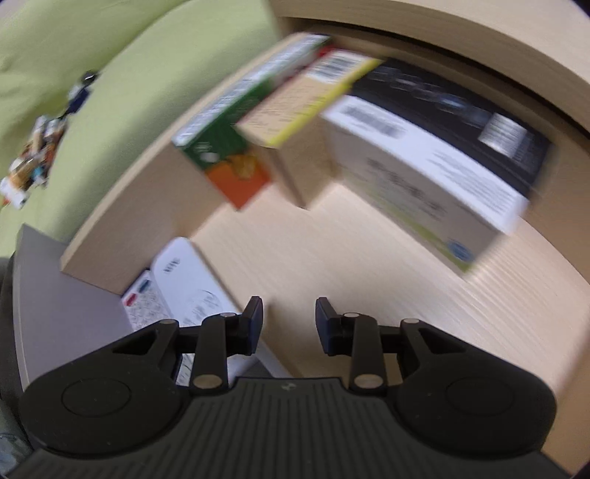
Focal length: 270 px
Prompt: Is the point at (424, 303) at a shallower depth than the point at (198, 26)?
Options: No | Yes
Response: Yes

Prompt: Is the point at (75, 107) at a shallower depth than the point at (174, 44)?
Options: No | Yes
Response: No

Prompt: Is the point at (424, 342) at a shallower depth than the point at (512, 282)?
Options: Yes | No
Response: Yes

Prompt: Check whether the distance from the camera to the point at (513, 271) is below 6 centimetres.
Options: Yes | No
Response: No

